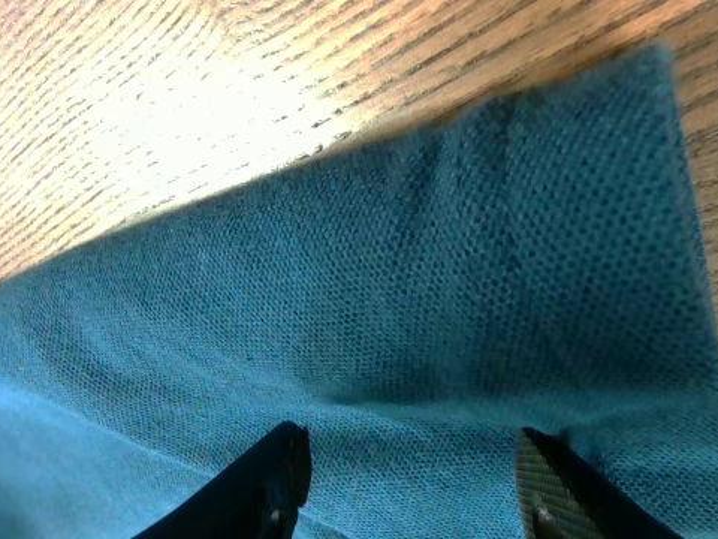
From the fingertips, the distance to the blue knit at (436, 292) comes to 0.03 metres.
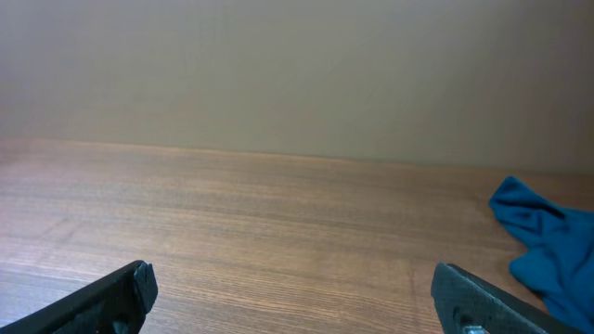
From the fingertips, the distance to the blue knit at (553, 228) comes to 0.44 metres.
